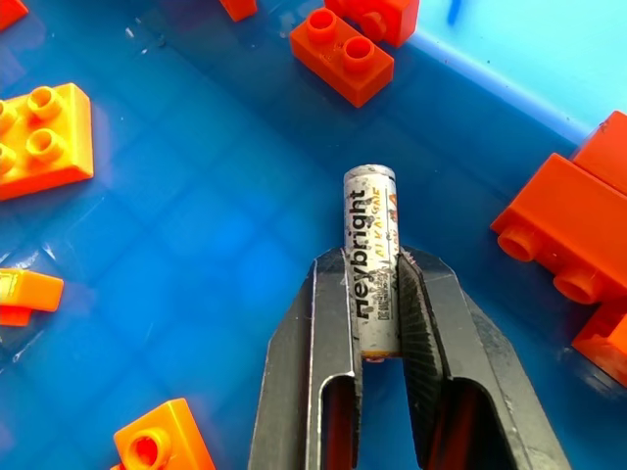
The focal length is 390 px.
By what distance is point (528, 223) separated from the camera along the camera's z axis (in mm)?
88

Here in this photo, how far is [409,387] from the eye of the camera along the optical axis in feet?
0.253

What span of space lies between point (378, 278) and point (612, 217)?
0.174ft

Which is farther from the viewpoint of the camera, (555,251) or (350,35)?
(350,35)

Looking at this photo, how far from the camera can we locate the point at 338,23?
0.403 feet

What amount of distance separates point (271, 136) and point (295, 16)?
5.1cm

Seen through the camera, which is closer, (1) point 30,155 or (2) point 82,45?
(1) point 30,155

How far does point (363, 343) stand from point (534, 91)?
9.6cm

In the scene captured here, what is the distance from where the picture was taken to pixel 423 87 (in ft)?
0.406

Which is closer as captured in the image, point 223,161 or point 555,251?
point 555,251

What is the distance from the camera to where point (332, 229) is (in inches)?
4.42

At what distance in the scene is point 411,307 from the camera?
0.251ft

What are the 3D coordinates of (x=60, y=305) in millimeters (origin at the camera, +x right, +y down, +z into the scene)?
(-74, 21, 115)

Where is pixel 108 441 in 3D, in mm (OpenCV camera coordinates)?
(-53, 55, 101)

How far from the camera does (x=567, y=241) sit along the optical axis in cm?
8.4

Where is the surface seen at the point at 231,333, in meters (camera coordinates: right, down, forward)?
(-0.021, 0.027, 0.107)

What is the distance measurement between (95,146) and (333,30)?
8.8 cm

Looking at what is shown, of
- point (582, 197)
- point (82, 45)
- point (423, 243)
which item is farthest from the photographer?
point (82, 45)

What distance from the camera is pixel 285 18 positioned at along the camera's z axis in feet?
0.462

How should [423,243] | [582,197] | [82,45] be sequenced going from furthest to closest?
[82,45], [423,243], [582,197]

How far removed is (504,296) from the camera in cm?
10.0

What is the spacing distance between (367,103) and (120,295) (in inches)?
3.80
